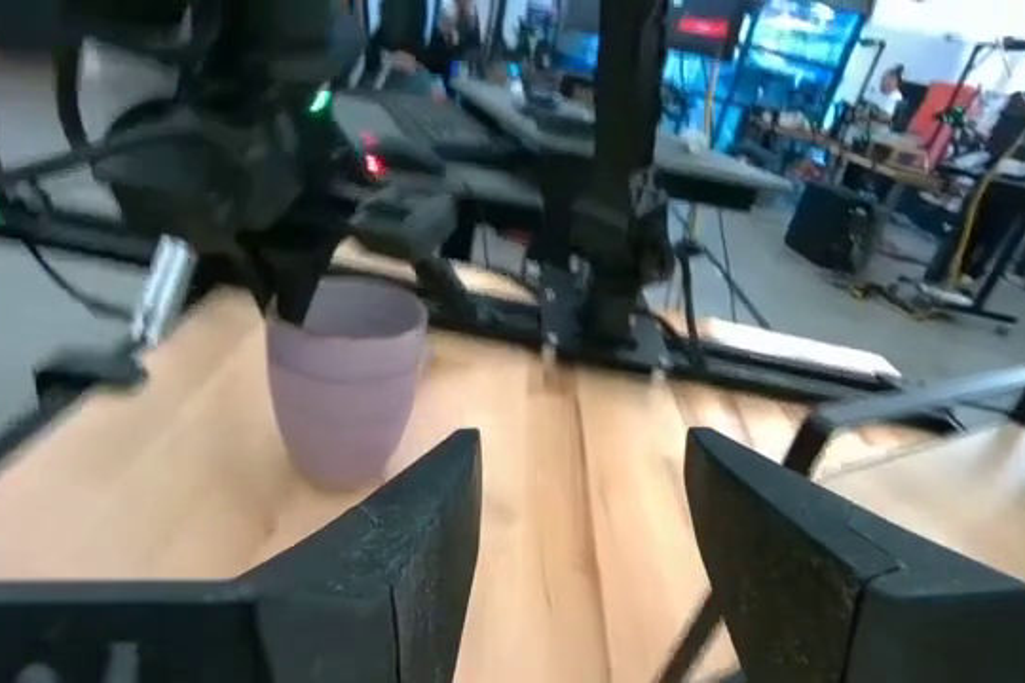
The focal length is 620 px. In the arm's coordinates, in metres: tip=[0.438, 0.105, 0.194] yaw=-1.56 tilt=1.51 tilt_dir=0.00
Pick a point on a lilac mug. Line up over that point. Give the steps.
Lilac mug: at (342, 387)
Spot straight below the gripper: below the picture
Offset right in the picture ≈ -0.092 m
Offset up in the picture ≈ 0.203 m
Picture right, in the arm's axes = (cos(yaw), sin(yaw)) = (cos(-1.56), sin(-1.56)) = (0.011, -1.000)
Picture up, in the arm's axes = (-sin(yaw), cos(yaw)) = (1.000, 0.011)
Move = offset right × picture right + offset up × picture up = -0.092 × (0.011, -1.000) + 0.203 × (1.000, 0.011) = (0.202, 0.094) m
Target = tip + move = (0.438, 0.105) + (0.202, 0.094) = (0.640, 0.199) m
Distance to move = √(0.202² + 0.094²) = 0.223 m
Lined up before moving (within 0.02 m)? 0.223 ≥ 0.02, so no
